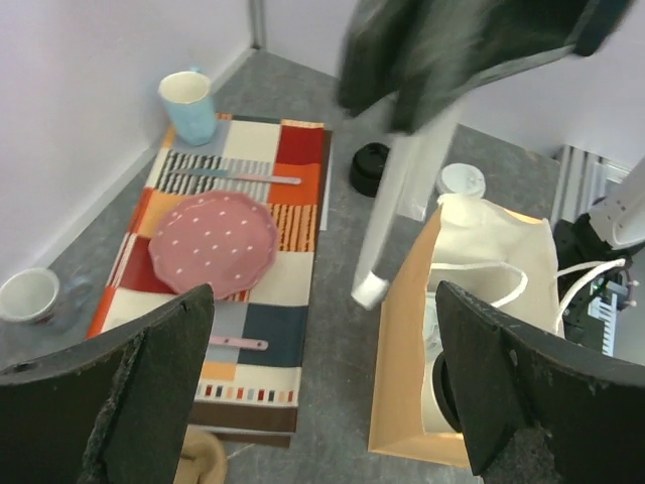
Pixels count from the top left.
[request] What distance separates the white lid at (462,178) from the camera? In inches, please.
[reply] 28.6 in
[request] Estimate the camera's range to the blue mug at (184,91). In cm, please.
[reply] 68.5 cm
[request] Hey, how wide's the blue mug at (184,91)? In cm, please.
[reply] 7.9 cm
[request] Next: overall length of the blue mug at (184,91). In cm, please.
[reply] 12.3 cm
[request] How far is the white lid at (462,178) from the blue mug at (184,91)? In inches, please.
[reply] 20.4 in
